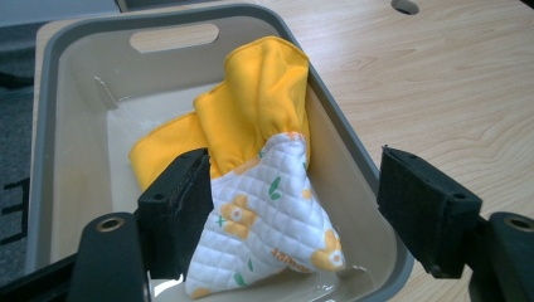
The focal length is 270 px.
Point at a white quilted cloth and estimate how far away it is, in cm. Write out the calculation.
Position in the image: (270, 233)
Opposite edges: (243, 165), (265, 277)
Apparent size = √((265 - 243)² + (277 - 165)²) = 114 px
Physical size ≈ 7.8 cm
Depth = focal length × physical size / apparent size = 270 × 7.8 / 114 = 18.5 cm
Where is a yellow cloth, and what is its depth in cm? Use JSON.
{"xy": [251, 110], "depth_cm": 19.4}
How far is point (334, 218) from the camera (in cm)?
22.4
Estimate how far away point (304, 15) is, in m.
0.42
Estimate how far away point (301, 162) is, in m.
0.17
